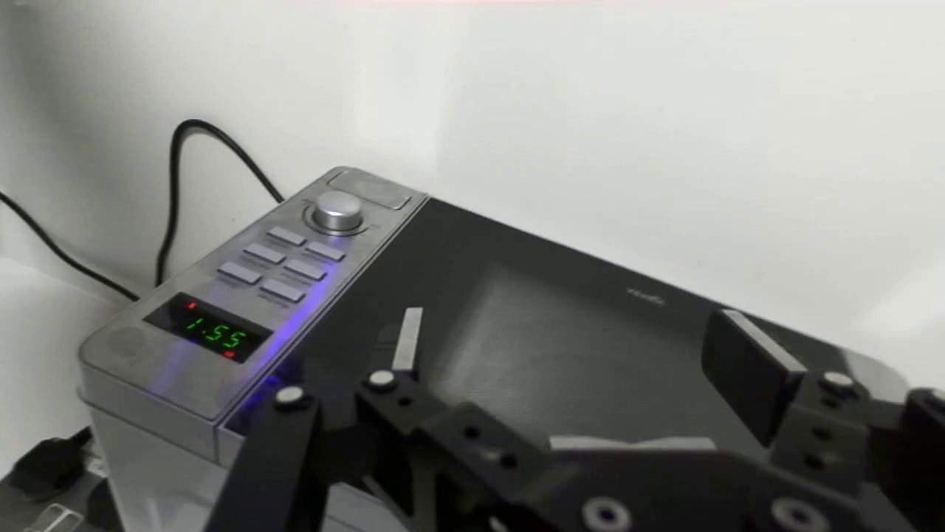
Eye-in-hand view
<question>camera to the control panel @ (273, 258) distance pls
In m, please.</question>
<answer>Roughly 0.298 m from the viewpoint.</answer>
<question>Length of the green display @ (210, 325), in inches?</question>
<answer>Looks like 2.1 in.</answer>
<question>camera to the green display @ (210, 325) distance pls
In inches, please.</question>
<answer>That's 9.8 in.</answer>
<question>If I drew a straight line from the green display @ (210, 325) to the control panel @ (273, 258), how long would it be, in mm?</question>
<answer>About 60 mm.</answer>
